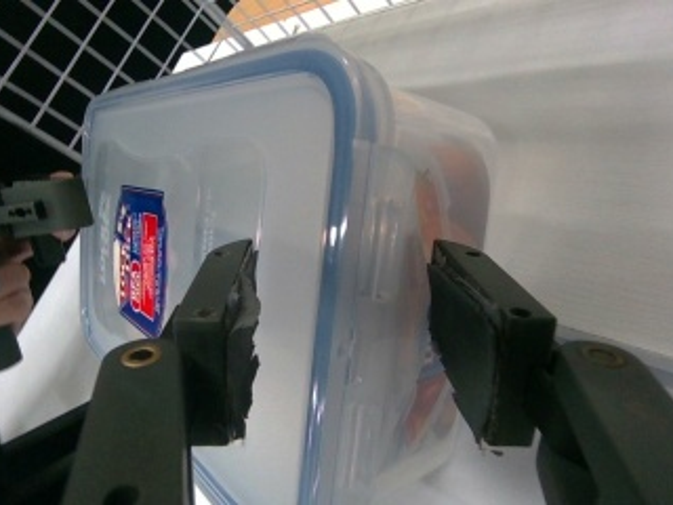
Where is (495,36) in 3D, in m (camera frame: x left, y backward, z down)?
(-0.067, -0.199, -0.092)

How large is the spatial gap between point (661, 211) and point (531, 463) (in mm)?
80

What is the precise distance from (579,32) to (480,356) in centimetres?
15.1

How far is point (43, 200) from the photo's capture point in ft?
0.635

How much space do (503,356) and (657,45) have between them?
5.42 inches

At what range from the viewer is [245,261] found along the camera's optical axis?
0.294 feet

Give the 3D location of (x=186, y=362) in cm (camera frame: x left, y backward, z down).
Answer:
(2.3, -6.8, 1.7)

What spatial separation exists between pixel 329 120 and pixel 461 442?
11.4 cm

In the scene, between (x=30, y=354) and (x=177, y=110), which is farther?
(x=30, y=354)

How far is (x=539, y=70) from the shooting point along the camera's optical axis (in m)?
0.177

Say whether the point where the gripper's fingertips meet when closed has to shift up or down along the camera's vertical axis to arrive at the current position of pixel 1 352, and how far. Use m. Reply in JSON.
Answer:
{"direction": "down", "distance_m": 0.051}

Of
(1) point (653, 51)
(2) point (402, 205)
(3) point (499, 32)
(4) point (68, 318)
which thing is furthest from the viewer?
(4) point (68, 318)

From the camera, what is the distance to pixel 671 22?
152 mm

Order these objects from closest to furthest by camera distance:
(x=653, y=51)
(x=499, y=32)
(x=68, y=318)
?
1. (x=653, y=51)
2. (x=499, y=32)
3. (x=68, y=318)

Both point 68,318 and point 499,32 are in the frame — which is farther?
point 68,318

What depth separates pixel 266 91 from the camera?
0.336 ft

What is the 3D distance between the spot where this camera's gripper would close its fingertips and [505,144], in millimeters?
98

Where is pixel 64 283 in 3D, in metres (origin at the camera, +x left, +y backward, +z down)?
(0.266, -0.427, 0.030)

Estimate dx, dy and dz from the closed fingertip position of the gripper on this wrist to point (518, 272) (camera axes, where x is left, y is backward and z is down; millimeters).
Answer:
(-56, -36, 0)

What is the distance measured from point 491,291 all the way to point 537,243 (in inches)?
3.14

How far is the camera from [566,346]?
2.79 inches

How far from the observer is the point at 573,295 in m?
0.136

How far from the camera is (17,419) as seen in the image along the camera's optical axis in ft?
1.194

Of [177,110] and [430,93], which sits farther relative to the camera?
[430,93]

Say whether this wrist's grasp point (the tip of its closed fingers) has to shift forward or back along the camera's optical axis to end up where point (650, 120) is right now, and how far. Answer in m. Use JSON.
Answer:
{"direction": "forward", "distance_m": 0.031}

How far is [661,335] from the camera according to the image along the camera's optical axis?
0.119 metres

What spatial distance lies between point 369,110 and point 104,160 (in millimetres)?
185
